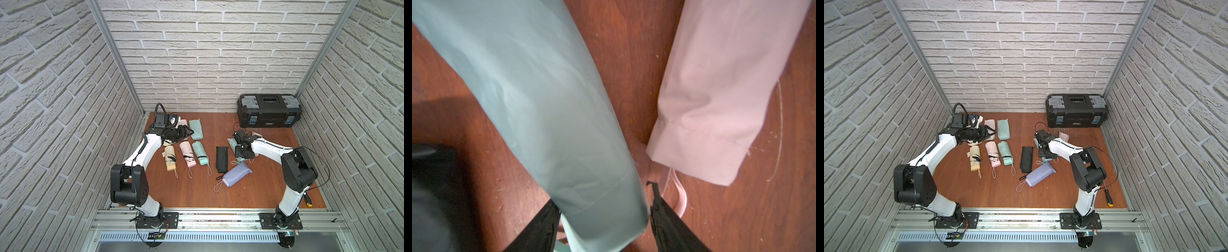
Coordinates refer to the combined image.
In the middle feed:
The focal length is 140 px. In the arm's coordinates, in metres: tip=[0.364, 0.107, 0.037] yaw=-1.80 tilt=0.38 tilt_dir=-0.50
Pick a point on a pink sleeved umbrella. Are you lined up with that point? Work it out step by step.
Pink sleeved umbrella: at (717, 98)
Where the gripper would land: (607, 185)
Offset right in the image: about 0.060 m
Offset up in the image: about 0.066 m
Image right, in the arm's axes = (cos(yaw), sin(yaw)) = (cos(-1.80), sin(-1.80)) = (-0.227, -0.974)
Image up, in the arm's axes = (-sin(yaw), cos(yaw)) = (0.974, -0.227)
Move = offset right * image right + offset up * image up = 0.060 * (-0.227, -0.974) + 0.066 * (0.974, -0.227) = (0.051, -0.073) m
Goal = tip + move = (0.364, 0.107) + (0.051, -0.073) = (0.415, 0.034) m
Distance to move = sqrt(0.051^2 + (-0.073)^2) = 0.089 m
Lined up (within 0.02 m)? 0.089 >= 0.02, so no
